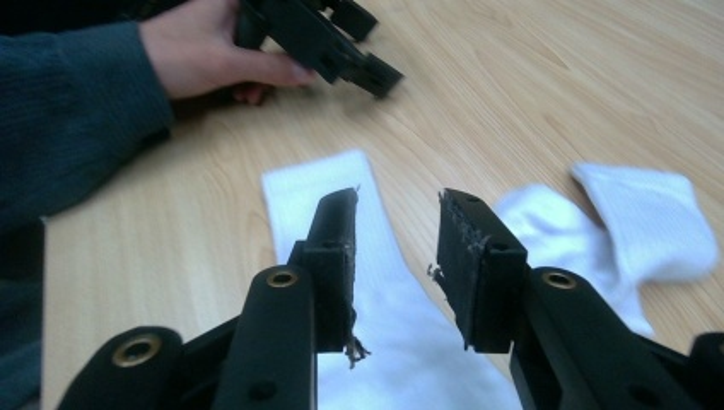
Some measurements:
| Distance (the surface at (620,255), the surface at (451,390)) | 105 mm |
| range to the flat white sock at (376,282) | 205 mm |
| sensor-to-surface at (446,28) distance | 350 mm |
